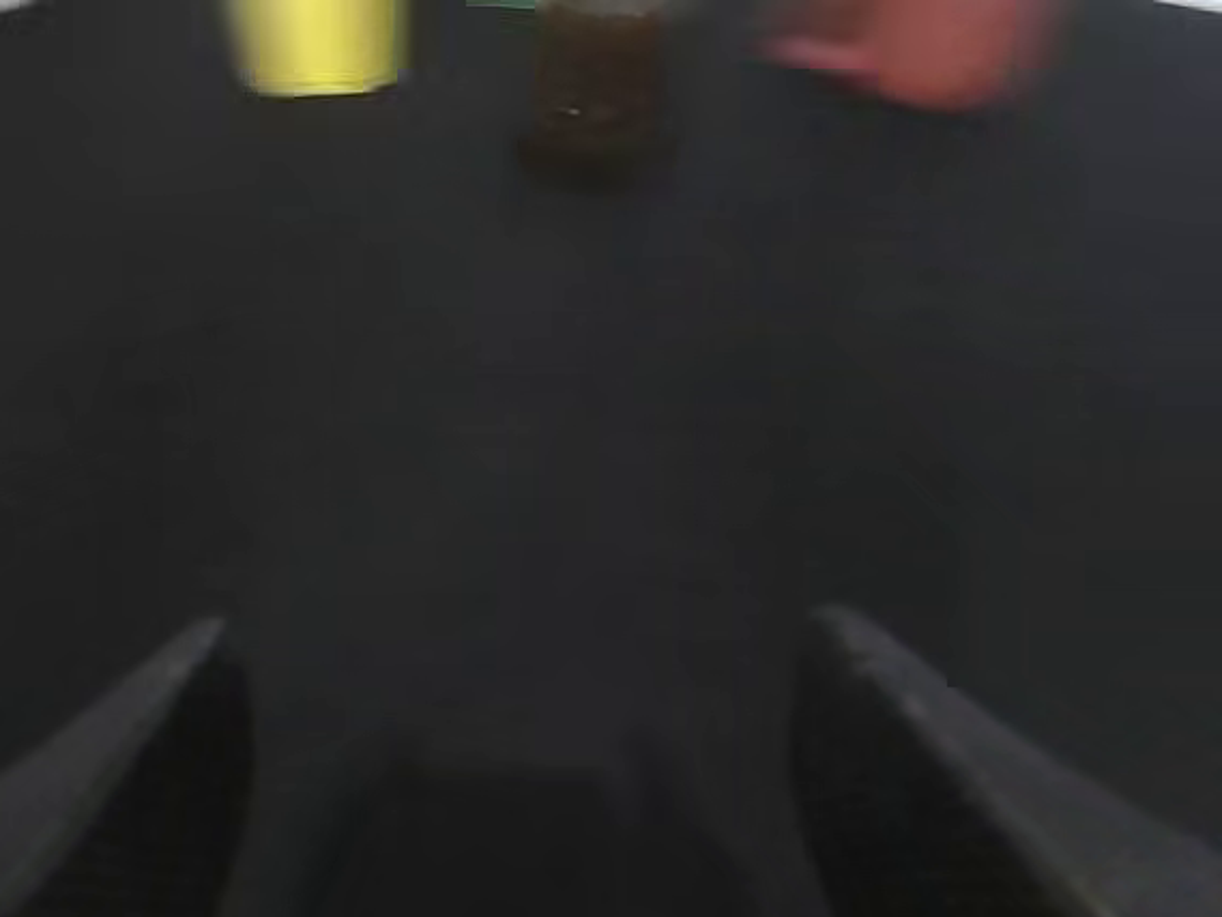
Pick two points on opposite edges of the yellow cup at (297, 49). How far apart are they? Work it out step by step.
Real size ≈ 7.2 cm
Edge pixels: (233, 49), (402, 49)
Size in pixels = 402 − 233 = 169 px
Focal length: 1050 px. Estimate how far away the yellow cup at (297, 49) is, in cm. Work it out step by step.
Depth = focal length × real size / size in pixels = 1050 × 7.2 / 169 = 44.7 cm
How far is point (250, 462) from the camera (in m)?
0.318
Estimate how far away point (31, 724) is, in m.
0.268
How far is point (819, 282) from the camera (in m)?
0.368
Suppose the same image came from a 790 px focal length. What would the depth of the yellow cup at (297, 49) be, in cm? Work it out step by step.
Depth = focal length × real size / size in pixels = 790 × 7.2 / 169 = 33.7 cm
